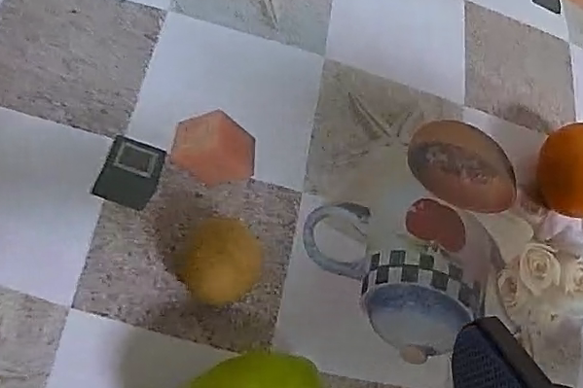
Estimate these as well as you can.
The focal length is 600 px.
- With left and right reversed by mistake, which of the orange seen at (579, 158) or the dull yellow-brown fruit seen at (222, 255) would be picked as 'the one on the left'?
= the orange
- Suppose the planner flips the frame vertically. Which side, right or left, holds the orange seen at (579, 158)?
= right
